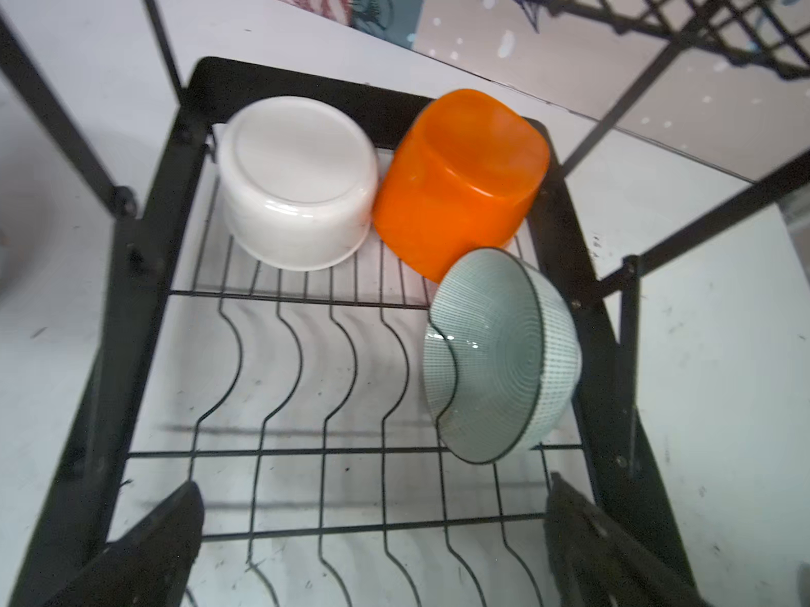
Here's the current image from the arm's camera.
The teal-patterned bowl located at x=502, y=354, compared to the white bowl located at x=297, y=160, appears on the right side in the image.
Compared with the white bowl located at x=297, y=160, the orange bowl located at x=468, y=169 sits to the right in the photo.
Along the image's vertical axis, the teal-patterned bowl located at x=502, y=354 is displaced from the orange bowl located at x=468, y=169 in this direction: down.
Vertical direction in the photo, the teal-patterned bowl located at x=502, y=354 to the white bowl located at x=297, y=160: up.
